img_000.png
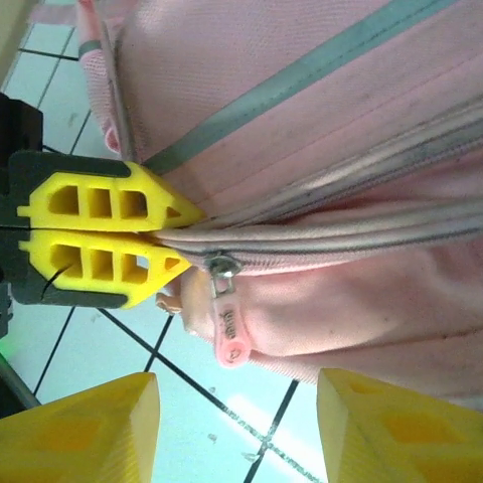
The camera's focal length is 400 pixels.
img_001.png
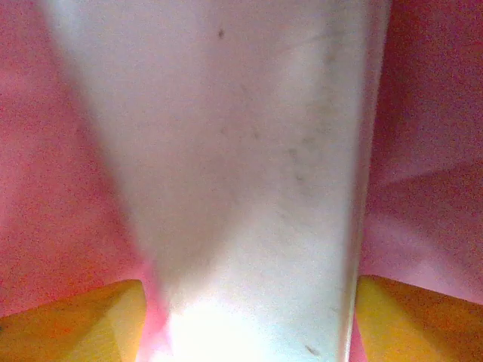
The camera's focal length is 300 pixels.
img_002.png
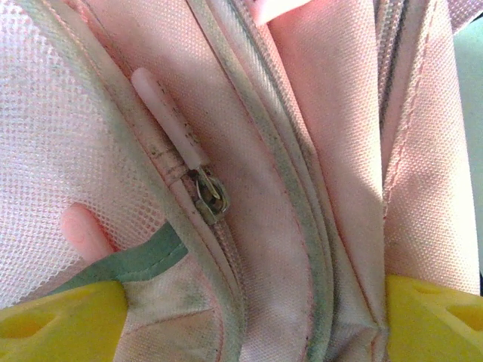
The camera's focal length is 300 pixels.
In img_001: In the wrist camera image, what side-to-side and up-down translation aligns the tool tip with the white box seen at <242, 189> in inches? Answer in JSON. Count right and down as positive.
{"right_in": -0.1, "down_in": -1.0}
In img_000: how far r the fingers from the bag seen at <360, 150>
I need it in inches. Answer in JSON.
{"estimate_in": 3.4}
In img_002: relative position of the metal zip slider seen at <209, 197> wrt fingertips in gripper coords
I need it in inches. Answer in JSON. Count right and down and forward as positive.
{"right_in": -0.4, "down_in": -1.2, "forward_in": 0.3}
